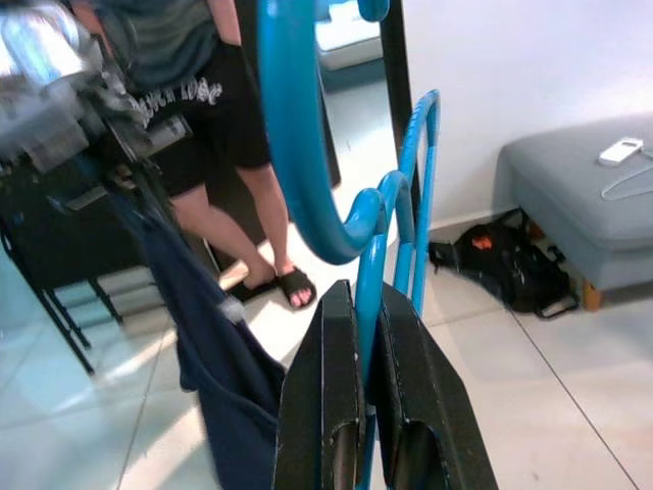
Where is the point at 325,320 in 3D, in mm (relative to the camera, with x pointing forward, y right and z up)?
(81, 0, -16)

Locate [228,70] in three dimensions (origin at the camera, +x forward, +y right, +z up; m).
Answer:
(0.915, -0.219, 0.373)

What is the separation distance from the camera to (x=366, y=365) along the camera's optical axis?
0.263ft

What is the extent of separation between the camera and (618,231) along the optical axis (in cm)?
85.0

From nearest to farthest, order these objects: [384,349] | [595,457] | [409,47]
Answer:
[384,349]
[595,457]
[409,47]

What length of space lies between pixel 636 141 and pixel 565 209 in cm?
27.1

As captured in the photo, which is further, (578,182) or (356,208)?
(578,182)

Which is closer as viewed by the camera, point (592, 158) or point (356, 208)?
point (356, 208)

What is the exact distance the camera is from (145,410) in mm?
1093

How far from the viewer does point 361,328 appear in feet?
0.270

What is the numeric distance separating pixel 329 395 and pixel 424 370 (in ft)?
0.057

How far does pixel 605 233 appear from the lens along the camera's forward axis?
860mm

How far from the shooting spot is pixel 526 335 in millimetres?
1018

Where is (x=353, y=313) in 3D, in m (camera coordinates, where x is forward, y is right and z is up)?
(0.083, 0.005, -0.015)

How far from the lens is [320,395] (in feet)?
0.221

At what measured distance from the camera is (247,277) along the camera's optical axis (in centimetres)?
131.1

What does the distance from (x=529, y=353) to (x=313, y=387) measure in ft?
3.490

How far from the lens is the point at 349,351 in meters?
0.074

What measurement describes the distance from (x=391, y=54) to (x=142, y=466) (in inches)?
43.72

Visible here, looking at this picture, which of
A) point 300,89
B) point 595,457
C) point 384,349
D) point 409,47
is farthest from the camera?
point 409,47

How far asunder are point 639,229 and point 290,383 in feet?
3.297

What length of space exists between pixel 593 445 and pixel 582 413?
6.0 cm
